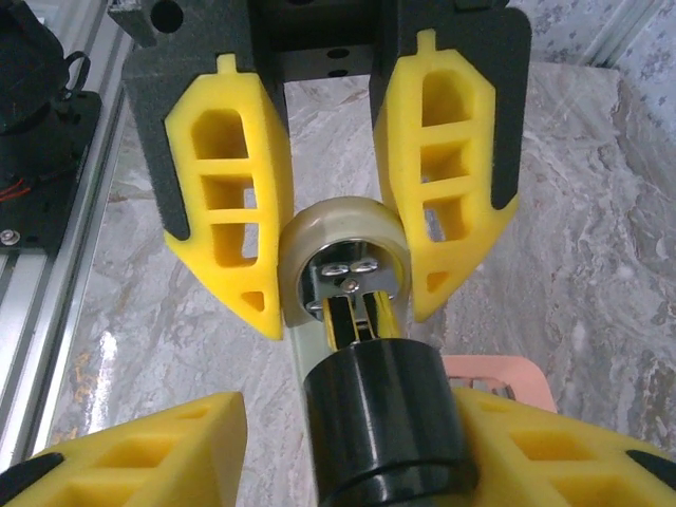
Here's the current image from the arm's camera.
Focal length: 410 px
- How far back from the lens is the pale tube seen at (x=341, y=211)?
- The pale tube seen at (x=341, y=211) lies at roughly 10.1 cm from the camera.
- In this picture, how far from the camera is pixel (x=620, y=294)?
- The image puts pixel (x=620, y=294) at a depth of 43.0 cm.
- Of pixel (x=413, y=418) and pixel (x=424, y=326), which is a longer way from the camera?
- Of the two, pixel (x=413, y=418) and pixel (x=424, y=326), the farther is pixel (x=424, y=326).
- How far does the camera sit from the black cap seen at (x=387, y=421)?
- Along the camera's viewing axis, the black cap seen at (x=387, y=421) is 6.6 cm out.
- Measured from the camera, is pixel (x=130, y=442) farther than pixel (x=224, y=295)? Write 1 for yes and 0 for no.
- 0
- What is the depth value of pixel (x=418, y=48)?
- The camera depth at pixel (x=418, y=48) is 7.9 cm.
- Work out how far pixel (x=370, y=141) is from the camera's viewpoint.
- Pixel (x=370, y=141) has a depth from the camera of 48.4 cm.
